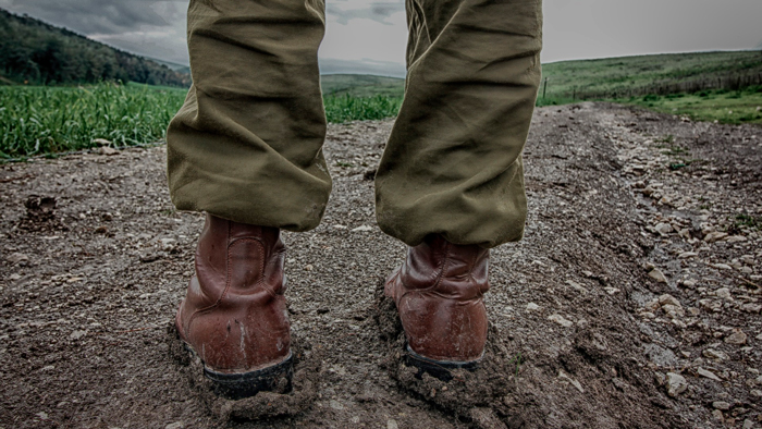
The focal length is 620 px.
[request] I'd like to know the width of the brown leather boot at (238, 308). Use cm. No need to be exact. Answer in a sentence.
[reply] Edge to edge, the brown leather boot at (238, 308) spans 10 centimetres.
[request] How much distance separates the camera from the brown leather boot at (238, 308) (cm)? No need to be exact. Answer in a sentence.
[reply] In this image, the depth of the brown leather boot at (238, 308) is roughly 58 centimetres.
